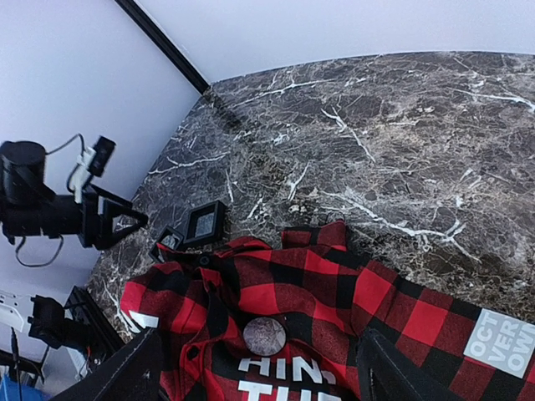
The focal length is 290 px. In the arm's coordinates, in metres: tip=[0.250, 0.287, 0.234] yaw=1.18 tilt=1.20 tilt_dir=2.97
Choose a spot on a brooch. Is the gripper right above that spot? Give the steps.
Brooch: at (264, 336)
Where the gripper would land: (368, 372)
Gap right in the picture ≈ -0.089 m
Gap up in the picture ≈ 0.047 m
Picture right, in the arm's axes = (cos(yaw), sin(yaw)) = (cos(1.18), sin(1.18)) = (0.381, 0.925)
Picture up, in the arm's axes = (-sin(yaw), cos(yaw)) = (-0.925, 0.381)
Move = gap right × picture right + gap up × picture up = -0.089 × (0.381, 0.925) + 0.047 × (-0.925, 0.381) = (-0.077, -0.064) m
Goal = tip + move = (0.250, 0.287) + (-0.077, -0.064) = (0.173, 0.223) m
Length of the move = √((-0.077)² + (-0.064)²) = 0.100 m
Lined up (within 0.02 m)? 0.100 ≥ 0.02, so no
